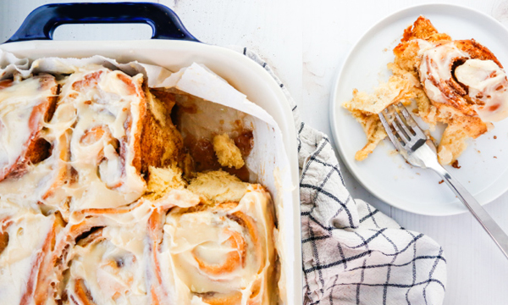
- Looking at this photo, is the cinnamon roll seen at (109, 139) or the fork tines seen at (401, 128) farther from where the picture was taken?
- the fork tines
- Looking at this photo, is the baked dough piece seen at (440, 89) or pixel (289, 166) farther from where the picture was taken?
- the baked dough piece seen at (440, 89)
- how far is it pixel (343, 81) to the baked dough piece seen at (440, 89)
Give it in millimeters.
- approximately 80 millimeters
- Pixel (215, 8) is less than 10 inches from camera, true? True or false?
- false
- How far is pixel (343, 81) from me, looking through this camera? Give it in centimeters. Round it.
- approximately 47 centimeters
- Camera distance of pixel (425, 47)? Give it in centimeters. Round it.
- approximately 46 centimeters
